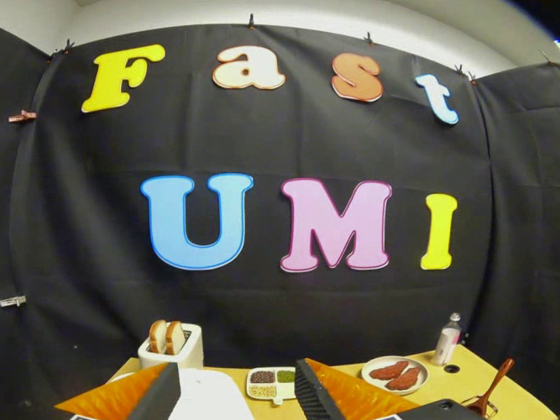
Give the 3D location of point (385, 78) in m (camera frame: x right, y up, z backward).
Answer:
(0.418, 0.572, -0.852)

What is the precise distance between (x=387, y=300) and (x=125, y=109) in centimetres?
110.9

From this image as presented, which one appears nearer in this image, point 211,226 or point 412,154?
point 211,226

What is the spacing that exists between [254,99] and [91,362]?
1.153 m

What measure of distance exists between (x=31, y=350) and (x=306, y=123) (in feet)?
4.308

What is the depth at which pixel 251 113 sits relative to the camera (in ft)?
2.593

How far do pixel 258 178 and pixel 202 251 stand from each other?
0.941ft

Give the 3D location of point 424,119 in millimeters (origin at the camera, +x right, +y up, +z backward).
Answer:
(551, 397, -855)

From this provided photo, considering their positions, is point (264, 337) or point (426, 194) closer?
point (264, 337)

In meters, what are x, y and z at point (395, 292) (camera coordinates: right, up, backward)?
(0.393, -0.293, -0.797)

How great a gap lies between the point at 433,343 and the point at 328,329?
0.494 m

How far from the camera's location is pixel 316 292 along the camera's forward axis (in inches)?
29.96

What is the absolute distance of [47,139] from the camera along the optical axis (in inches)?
25.84

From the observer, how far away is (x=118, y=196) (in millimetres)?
697

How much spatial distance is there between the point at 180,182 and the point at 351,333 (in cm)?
75.1

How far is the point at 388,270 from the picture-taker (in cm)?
79.9

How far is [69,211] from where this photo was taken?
65.8cm

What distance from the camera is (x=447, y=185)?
2.780 feet

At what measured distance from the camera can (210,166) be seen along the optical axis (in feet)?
2.467

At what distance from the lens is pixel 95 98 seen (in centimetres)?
70.0
